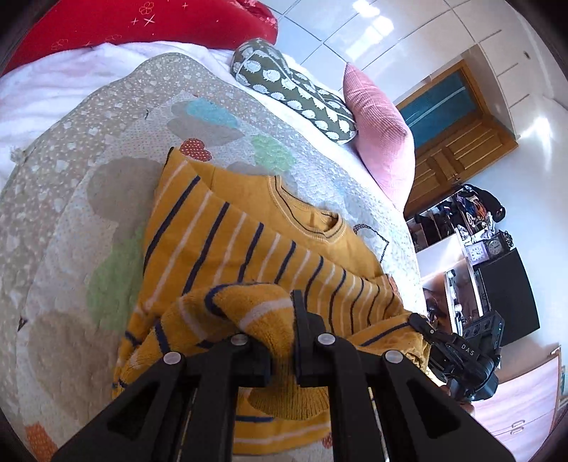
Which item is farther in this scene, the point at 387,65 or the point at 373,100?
the point at 387,65

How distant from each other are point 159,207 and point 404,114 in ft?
10.72

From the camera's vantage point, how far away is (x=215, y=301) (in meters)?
0.11

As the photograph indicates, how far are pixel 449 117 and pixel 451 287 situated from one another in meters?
2.58

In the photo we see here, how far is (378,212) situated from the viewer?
559mm

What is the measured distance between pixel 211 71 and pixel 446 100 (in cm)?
332.6

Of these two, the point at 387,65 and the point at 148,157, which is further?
the point at 387,65

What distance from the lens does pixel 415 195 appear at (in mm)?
2369

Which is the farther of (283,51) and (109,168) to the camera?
(283,51)

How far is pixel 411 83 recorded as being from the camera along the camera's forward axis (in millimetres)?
1383

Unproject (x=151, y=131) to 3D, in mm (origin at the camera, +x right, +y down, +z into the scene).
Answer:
(-165, -134, 213)

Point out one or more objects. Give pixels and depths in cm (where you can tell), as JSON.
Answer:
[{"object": "collar", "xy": [319, 227], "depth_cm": 33.0}, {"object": "yellow knit sweater", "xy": [227, 245], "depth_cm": 20.5}, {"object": "wooden door", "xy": [458, 117]}, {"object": "red cushion", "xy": [135, 25]}, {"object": "pink pillow", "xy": [380, 128], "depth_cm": 45.2}, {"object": "green patterned bolster", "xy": [294, 92], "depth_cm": 45.5}]

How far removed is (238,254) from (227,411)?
0.17m

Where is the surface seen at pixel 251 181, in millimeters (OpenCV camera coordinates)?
(-40, -73, 271)

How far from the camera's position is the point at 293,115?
49.6 cm

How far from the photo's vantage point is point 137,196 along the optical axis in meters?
0.18

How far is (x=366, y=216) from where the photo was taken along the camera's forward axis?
464 mm

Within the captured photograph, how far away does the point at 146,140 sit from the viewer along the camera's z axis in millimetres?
205
